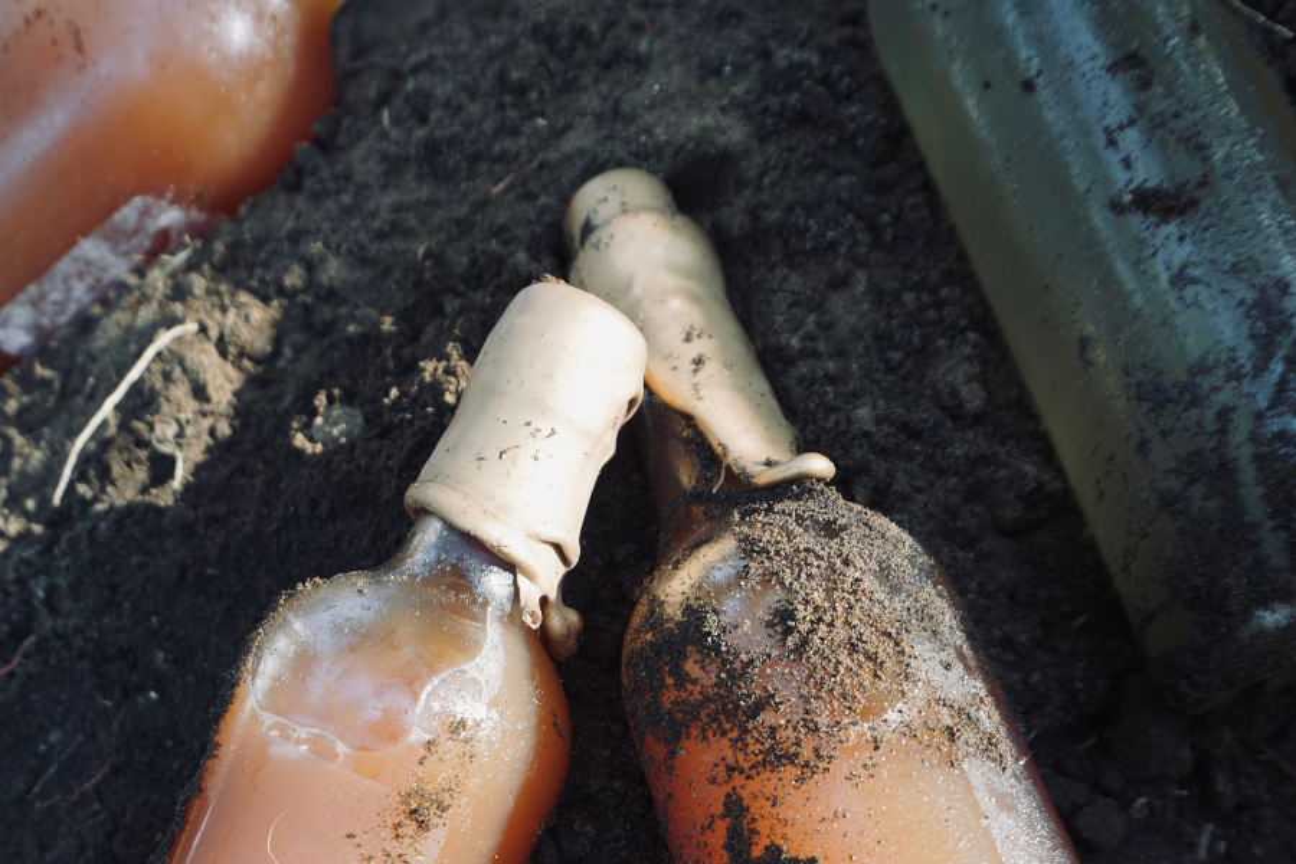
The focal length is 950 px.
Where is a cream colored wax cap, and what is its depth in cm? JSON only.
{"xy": [537, 442], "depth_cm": 18.0}
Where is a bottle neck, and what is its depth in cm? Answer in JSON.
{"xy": [452, 560], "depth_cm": 17.6}
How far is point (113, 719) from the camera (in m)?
0.23
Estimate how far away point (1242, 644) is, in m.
0.18
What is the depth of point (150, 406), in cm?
25.6
